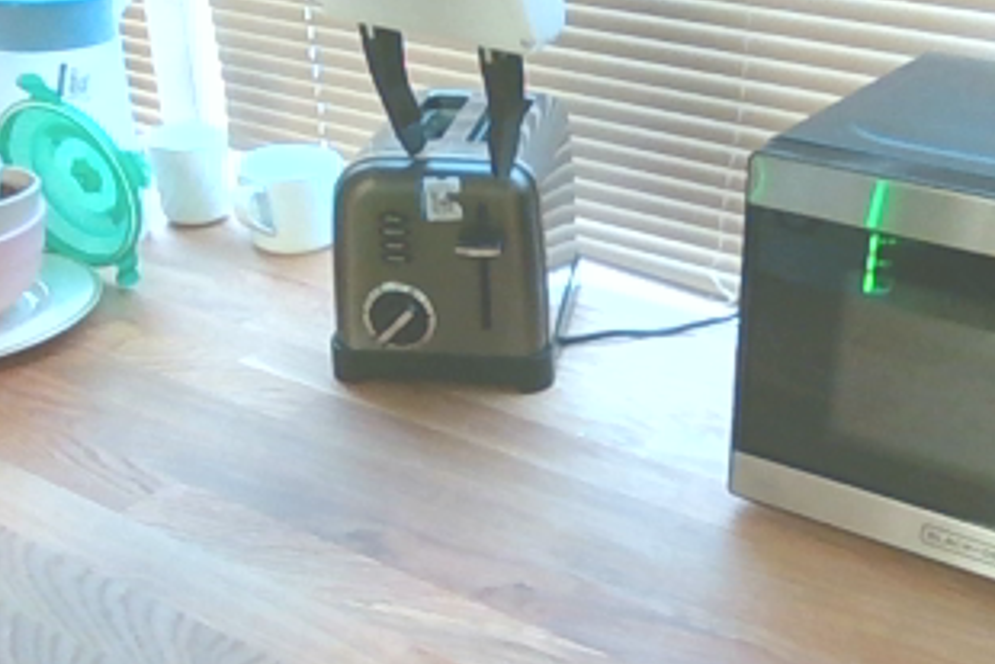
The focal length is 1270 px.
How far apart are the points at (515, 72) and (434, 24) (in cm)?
5.9
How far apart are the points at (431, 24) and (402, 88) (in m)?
0.075
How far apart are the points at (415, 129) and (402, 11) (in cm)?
9.7
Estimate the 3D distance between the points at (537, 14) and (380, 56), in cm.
16.1
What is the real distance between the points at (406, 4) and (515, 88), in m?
0.088
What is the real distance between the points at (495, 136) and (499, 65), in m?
0.053
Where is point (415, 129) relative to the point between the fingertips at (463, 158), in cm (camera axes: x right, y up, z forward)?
-3.5, 2.2, 0.9
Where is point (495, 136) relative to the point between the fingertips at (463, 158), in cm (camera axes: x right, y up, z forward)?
2.7, 0.5, -4.8
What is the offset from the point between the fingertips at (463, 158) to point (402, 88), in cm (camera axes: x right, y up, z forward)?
-4.1, 4.6, -1.3
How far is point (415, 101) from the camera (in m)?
0.897
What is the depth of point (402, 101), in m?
0.888
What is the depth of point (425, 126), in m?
0.912
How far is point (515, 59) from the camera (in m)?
0.815
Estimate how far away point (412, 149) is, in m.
0.910
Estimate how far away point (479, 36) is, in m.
0.798
